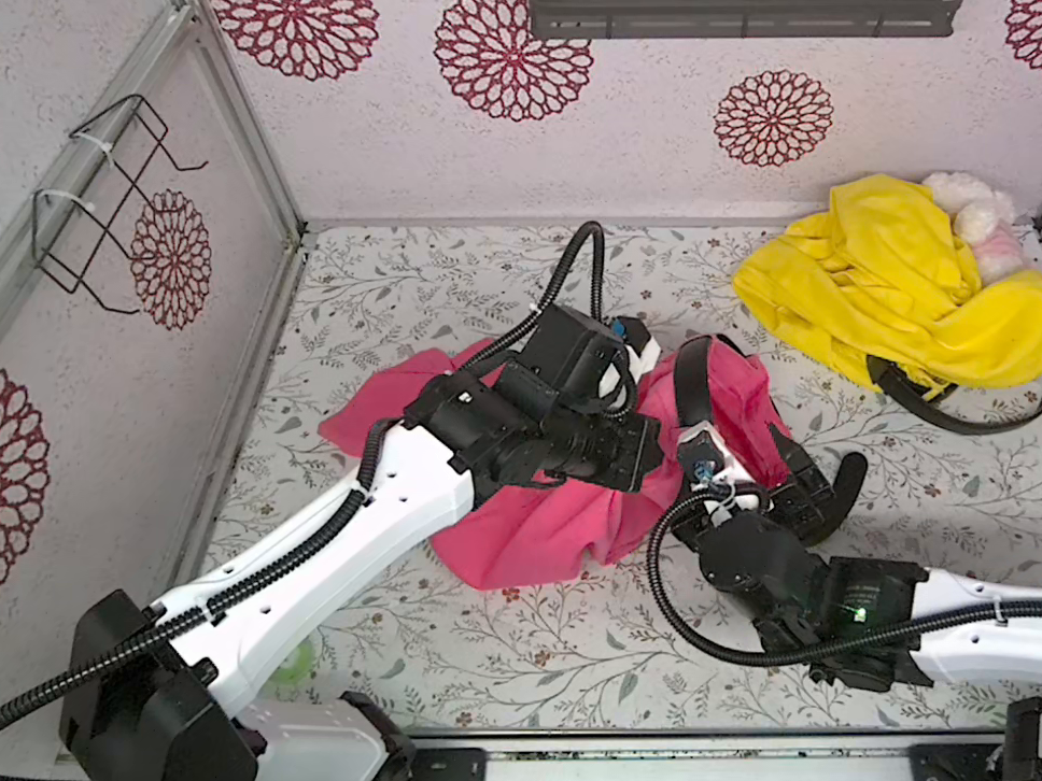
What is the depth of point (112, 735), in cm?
43.0
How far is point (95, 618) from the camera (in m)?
0.416
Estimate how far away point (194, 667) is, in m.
0.405
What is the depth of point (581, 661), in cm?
83.5
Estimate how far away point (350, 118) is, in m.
1.123
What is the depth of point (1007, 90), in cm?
110.5
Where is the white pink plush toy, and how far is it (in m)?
(981, 215), 1.026 m
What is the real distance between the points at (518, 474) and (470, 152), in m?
0.714
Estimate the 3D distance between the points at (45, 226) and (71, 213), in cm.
3.0
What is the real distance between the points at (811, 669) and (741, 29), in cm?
65.0
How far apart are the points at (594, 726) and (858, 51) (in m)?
0.864
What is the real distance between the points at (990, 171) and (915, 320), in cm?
36.6
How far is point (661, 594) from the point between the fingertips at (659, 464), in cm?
15.4
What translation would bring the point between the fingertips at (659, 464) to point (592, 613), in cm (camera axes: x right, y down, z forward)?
-6.9, 18.2, 10.2
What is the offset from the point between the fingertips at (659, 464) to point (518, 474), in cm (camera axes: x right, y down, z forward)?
-10.4, -3.4, -20.4
